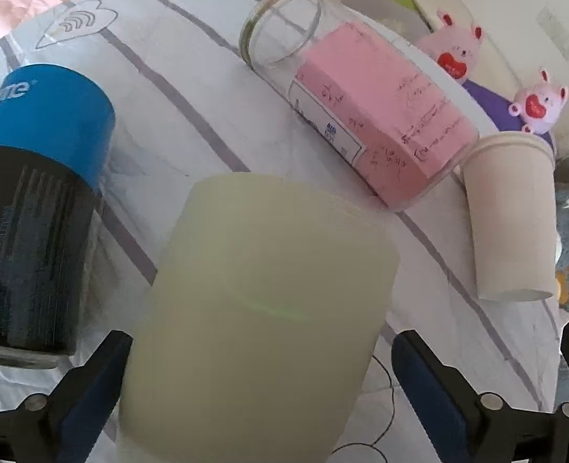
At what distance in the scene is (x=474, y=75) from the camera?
0.762 metres

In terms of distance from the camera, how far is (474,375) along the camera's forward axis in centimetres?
15.5

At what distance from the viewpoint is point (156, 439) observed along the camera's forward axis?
0.070m

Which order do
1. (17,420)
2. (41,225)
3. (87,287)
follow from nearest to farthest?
(17,420) < (41,225) < (87,287)

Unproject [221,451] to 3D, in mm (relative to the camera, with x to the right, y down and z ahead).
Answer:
(-15, 56, 68)

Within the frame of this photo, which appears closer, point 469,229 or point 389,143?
point 389,143

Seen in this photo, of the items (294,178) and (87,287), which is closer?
(87,287)

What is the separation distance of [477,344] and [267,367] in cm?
15.7

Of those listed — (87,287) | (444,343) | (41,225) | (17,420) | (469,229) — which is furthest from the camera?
(469,229)

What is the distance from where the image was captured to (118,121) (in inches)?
5.99

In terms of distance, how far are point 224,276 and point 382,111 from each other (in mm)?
107

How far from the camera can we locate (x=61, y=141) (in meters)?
0.091

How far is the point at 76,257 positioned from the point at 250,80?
14.6 centimetres

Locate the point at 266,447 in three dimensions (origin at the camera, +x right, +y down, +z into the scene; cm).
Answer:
(-0.4, 5.5, 7.0)

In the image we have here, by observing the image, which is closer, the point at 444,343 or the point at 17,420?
the point at 17,420

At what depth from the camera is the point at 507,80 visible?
2.811 ft

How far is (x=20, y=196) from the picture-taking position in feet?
0.249

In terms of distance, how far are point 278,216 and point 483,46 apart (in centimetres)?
135.3

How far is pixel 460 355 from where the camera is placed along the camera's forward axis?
0.157 metres

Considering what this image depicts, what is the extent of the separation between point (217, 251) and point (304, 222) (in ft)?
0.071

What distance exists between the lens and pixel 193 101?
0.169 m

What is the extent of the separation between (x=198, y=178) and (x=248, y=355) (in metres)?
0.105

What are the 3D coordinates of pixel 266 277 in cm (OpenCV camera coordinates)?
(-0.4, 1.0, 7.2)
